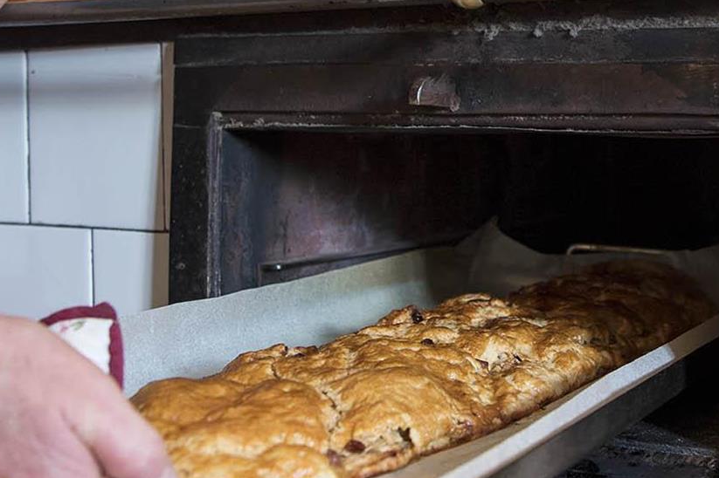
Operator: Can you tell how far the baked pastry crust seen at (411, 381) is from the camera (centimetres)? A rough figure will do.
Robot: 91
